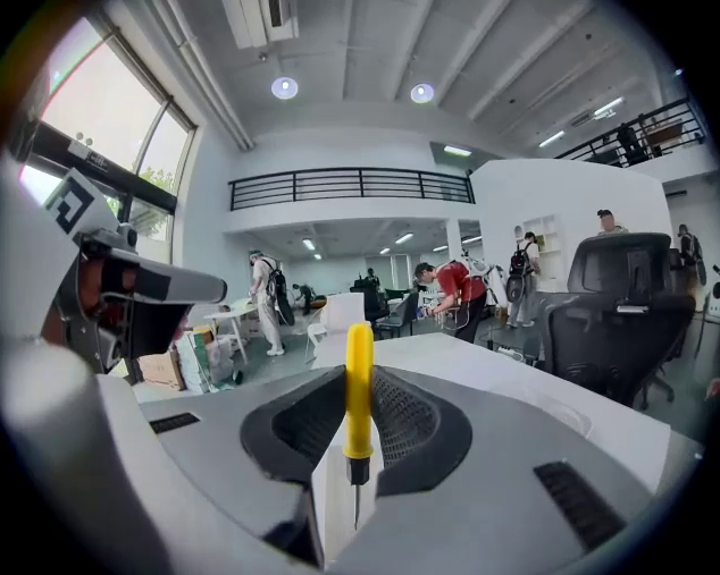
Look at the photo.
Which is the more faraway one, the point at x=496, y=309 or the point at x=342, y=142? point at x=342, y=142
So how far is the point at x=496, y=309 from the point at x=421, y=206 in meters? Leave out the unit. 2.7
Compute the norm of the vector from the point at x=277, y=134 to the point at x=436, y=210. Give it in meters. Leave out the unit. 4.3
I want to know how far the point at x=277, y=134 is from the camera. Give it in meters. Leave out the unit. 3.1
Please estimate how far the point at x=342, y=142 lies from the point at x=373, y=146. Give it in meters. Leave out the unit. 0.8
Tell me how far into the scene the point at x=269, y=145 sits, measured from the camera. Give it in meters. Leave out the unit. 3.1
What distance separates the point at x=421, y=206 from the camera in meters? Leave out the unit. 3.5
